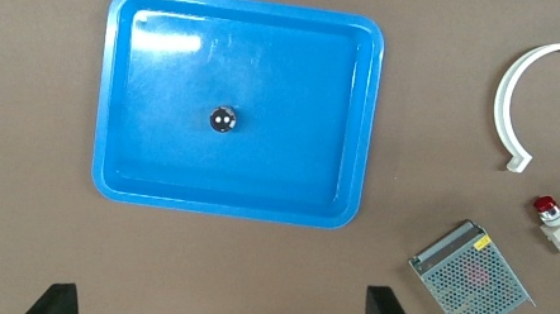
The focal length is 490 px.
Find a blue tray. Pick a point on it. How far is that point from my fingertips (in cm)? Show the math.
Where the fingertips would meet: pixel (221, 312), depth ≈ 16.4 cm
Blue tray: pixel (195, 61), depth ≈ 62.0 cm
Ahead = object depth − fingertip depth = 62.0 − 16.4 = 45.6 cm
Right of the fingertips ≈ -6.1 cm
Down from the fingertips ≈ -14.5 cm
Distance = √(ahead² + right² + down²) = √(45.6² + (-6.1)² + (-14.5)²) = 48.2 cm
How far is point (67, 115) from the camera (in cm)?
62.4
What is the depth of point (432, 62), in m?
0.627
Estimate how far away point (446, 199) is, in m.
0.645
